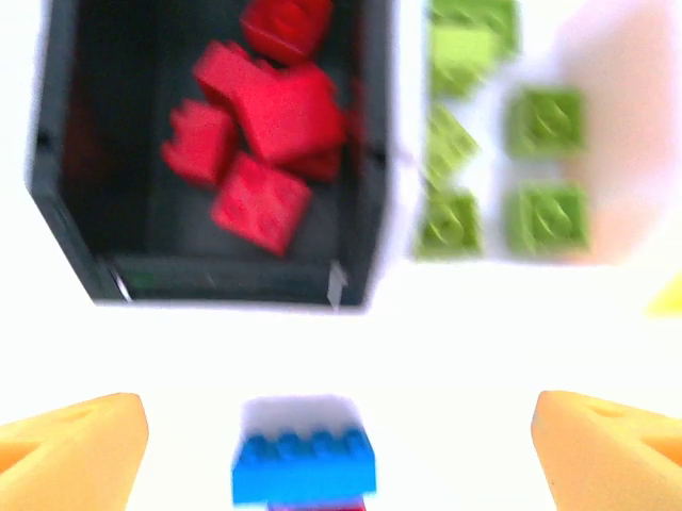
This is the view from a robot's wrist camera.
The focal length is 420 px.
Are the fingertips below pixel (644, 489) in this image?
No.
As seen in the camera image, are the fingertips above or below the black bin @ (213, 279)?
The fingertips appear below the black bin @ (213, 279) in the camera image.
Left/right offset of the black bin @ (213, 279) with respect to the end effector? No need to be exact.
Estimate: 0.05 metres to the left.
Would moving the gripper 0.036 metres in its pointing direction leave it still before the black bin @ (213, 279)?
yes
